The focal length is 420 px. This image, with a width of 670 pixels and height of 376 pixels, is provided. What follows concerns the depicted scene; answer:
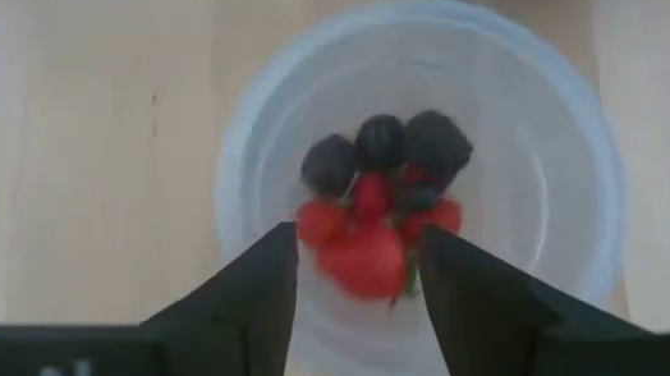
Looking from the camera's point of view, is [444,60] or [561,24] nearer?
[444,60]

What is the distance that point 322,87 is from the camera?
13.1 centimetres

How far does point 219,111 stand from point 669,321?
221 mm

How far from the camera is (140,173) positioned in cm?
18.8

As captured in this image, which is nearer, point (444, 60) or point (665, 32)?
point (444, 60)

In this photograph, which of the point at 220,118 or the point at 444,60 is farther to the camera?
the point at 220,118

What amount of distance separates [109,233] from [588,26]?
0.246 metres

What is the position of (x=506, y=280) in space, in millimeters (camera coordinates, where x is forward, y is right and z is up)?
(75, 30, -16)

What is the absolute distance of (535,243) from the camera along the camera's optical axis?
0.461 feet

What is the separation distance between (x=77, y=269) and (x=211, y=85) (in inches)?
4.08

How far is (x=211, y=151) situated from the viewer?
191mm

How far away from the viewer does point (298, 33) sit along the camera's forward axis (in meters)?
0.200

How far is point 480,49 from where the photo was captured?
0.132 meters

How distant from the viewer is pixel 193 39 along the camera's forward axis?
0.198 metres

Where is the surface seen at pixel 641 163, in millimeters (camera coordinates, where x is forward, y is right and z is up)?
(199, 140, 11)

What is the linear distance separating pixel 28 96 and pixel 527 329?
0.741ft

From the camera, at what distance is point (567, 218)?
0.131m

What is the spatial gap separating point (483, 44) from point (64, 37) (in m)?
0.191

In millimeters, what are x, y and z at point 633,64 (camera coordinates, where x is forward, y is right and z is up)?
(206, 142, 59)

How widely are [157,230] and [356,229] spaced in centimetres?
9.3

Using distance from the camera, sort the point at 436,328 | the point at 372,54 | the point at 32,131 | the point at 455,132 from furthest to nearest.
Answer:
the point at 32,131, the point at 455,132, the point at 372,54, the point at 436,328

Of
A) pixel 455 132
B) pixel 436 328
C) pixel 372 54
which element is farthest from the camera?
pixel 455 132

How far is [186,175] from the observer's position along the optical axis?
0.189 m
